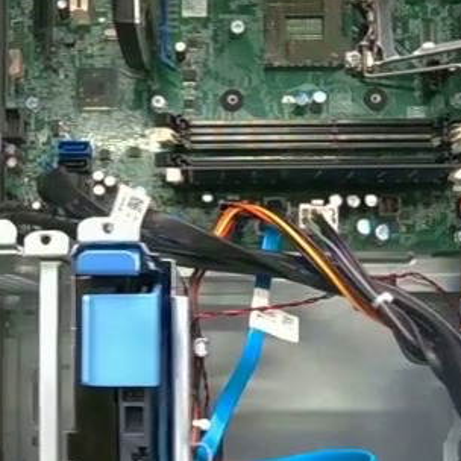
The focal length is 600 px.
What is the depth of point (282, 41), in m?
0.314
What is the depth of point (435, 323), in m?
0.245
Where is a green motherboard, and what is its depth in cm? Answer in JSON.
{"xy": [244, 85], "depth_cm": 31.5}
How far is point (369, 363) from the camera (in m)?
0.328
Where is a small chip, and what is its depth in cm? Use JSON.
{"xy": [96, 81], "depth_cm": 31.6}
